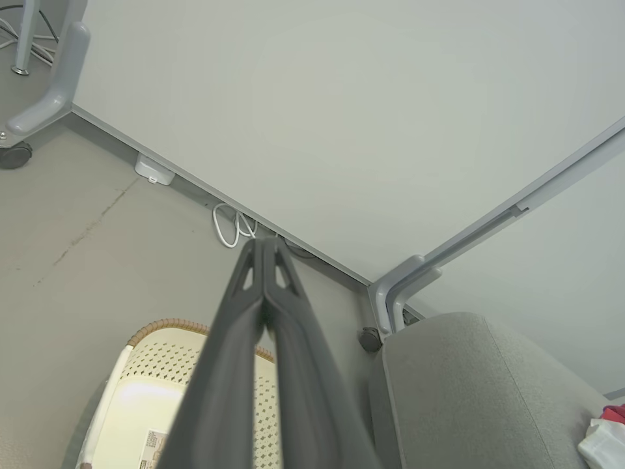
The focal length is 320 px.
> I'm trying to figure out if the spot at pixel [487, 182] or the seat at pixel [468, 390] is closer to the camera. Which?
the seat at pixel [468, 390]
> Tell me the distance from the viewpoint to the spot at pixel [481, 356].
~58.9cm
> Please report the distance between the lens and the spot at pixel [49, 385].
~38.8cm
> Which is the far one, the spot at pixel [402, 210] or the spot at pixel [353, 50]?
the spot at pixel [402, 210]
